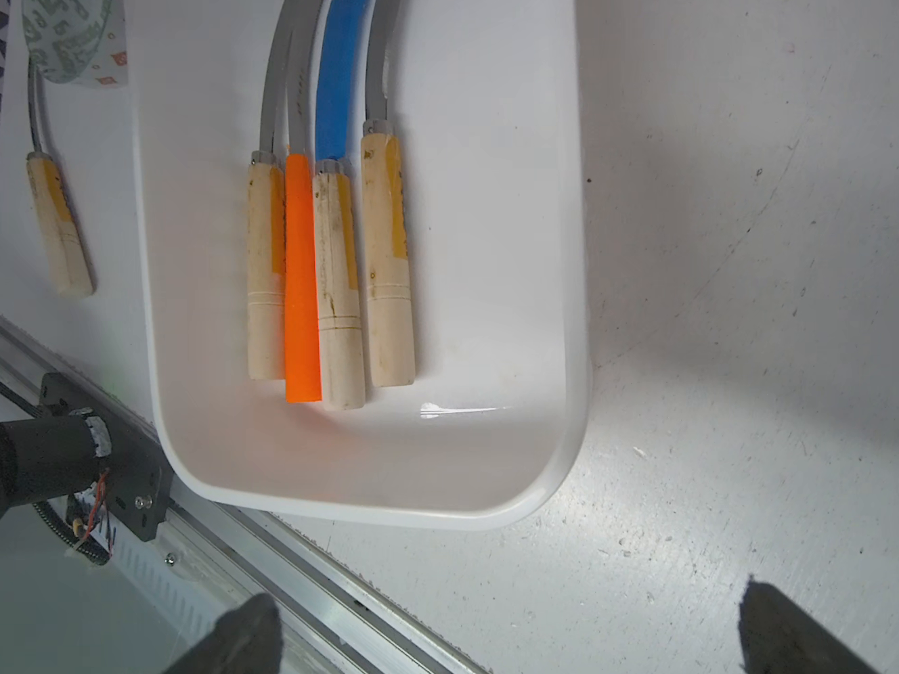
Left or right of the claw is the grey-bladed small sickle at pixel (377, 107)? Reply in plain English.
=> My answer: left.
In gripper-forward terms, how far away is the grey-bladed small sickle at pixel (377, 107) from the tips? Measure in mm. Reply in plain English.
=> 218 mm ahead.
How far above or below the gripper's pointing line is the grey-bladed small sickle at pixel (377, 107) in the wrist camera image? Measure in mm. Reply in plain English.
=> Shift 88 mm up to line up.
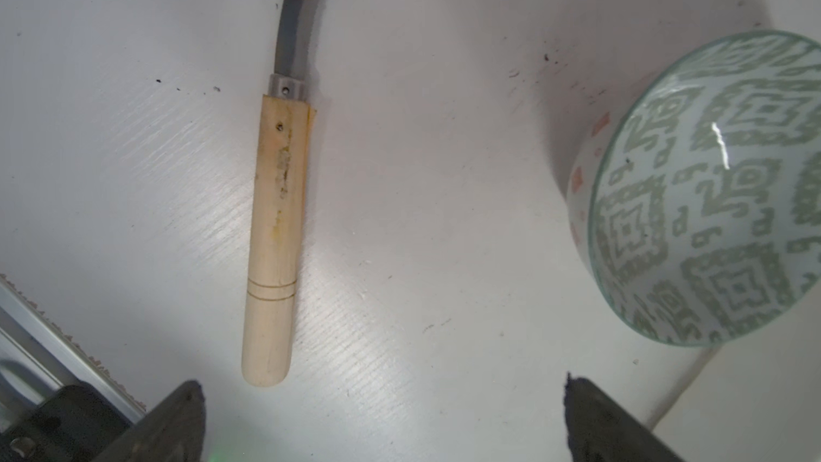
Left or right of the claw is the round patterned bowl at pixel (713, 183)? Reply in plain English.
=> My answer: right.
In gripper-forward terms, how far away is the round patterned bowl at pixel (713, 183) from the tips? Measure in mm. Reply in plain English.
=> 97 mm ahead.
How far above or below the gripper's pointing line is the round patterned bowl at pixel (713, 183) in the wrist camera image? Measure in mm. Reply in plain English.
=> Shift 7 mm up to line up.
